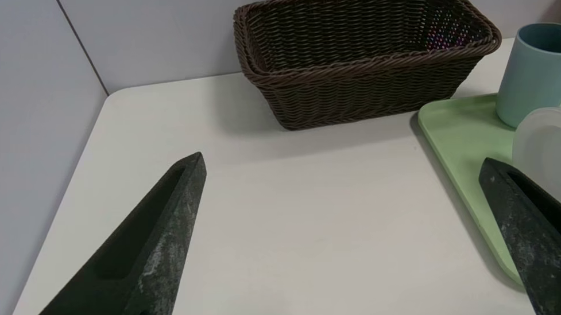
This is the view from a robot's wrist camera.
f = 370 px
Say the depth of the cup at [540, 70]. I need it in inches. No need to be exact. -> 14
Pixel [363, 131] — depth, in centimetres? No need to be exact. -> 46
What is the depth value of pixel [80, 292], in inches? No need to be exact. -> 3
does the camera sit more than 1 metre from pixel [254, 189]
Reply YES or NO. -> NO
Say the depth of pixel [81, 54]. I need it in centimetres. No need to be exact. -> 55
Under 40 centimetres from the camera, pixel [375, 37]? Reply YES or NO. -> NO
